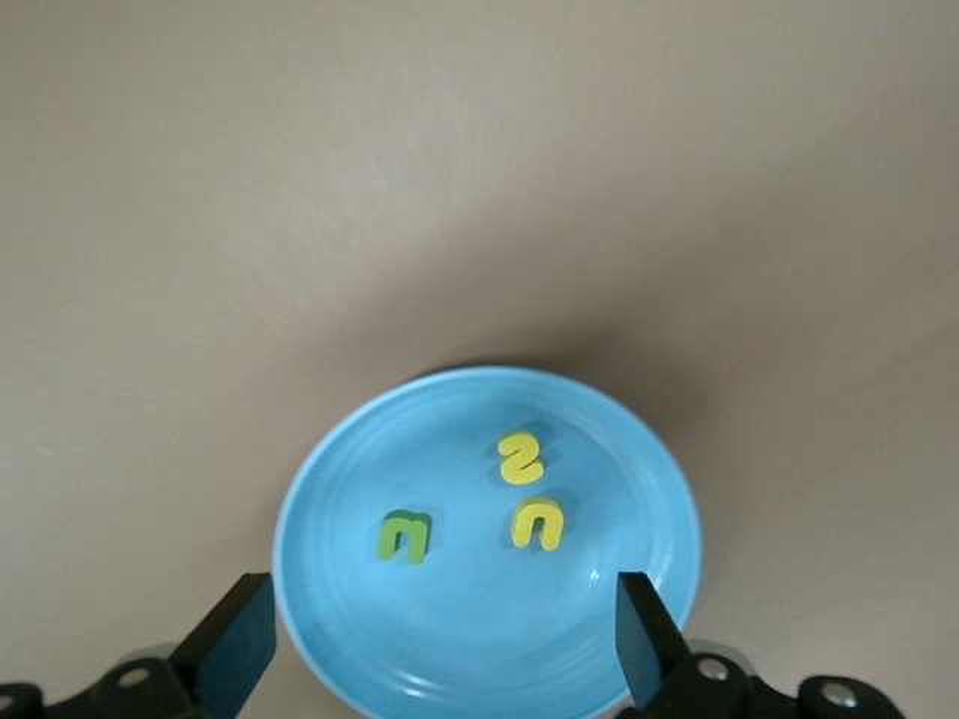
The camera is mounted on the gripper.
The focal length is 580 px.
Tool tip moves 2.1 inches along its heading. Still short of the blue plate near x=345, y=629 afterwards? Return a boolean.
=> true
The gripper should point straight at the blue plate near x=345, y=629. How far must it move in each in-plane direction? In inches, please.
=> 2.3 inches to the left; 3.1 inches down
